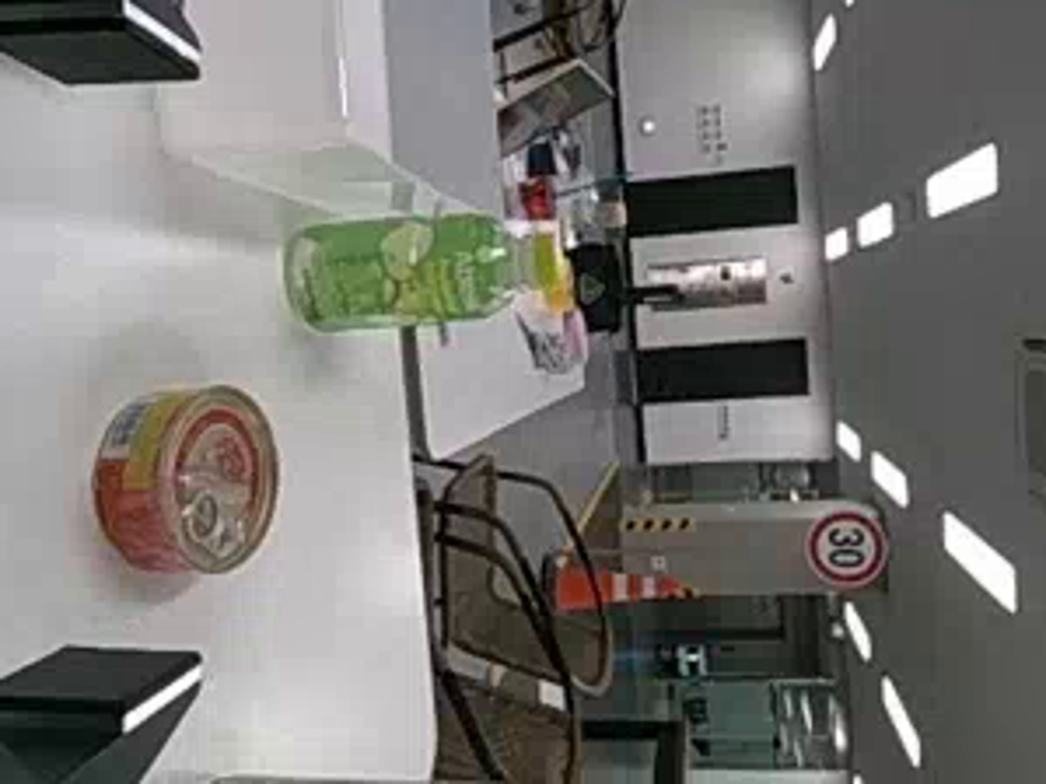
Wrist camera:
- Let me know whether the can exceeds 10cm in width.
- no
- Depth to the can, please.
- 29.2cm or so.
